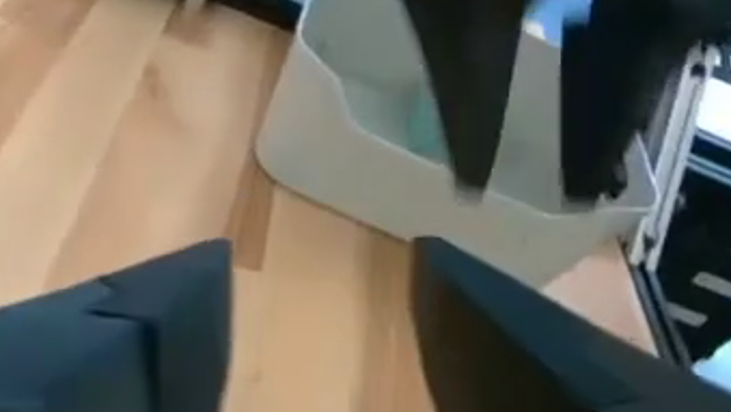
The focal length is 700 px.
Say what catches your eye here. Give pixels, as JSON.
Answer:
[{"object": "clear bin", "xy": [369, 111]}]

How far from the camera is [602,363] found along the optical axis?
71mm

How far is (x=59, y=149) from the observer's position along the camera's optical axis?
31.3 cm

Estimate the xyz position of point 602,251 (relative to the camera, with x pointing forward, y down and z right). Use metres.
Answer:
(0.467, 0.027, 0.145)

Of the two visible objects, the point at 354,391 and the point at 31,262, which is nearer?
the point at 31,262

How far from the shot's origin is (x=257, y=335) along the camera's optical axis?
0.986ft

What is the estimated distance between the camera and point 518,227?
1.168 ft

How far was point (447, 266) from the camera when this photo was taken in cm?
9.6

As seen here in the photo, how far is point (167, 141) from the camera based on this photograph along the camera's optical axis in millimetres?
351

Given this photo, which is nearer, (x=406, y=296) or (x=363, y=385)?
(x=363, y=385)

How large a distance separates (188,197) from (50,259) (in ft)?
0.254

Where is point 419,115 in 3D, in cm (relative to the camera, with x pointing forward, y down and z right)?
(44.7, -5.7, 3.2)

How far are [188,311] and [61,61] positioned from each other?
32.2 centimetres

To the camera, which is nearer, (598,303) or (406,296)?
(406,296)

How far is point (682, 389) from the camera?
0.222ft

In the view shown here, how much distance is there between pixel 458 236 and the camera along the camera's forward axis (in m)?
0.361

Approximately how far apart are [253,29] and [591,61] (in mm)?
269

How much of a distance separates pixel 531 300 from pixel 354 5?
366 mm
